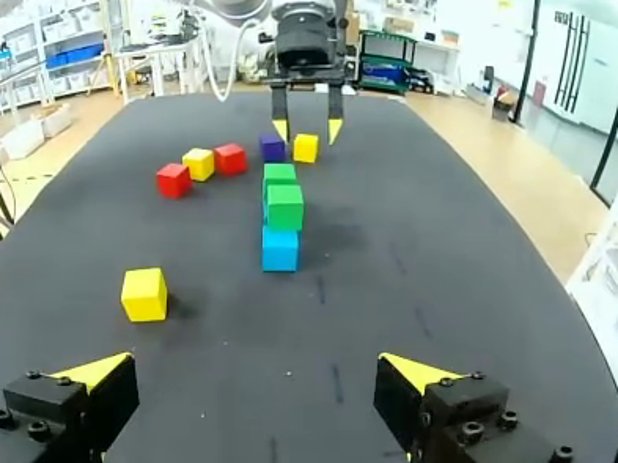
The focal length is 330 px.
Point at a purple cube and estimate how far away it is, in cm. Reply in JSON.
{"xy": [274, 147], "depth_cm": 44.7}
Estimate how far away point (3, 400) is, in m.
0.18
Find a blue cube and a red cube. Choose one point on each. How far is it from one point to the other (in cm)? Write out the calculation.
Blue cube: pixel (280, 244), depth ≈ 28.2 cm
Red cube: pixel (172, 178), depth ≈ 37.3 cm
Offset across the image ≈ 14.4 cm
Depth offset = 37.3 - 28.2 = 9.1 cm
Total distance = √(offset across the image² + depth offset²) = √(14.4² + 9.1²) = 17.0 cm
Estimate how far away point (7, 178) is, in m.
2.09
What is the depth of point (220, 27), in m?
3.50
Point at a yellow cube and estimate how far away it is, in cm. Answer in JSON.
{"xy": [143, 288], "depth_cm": 24.0}
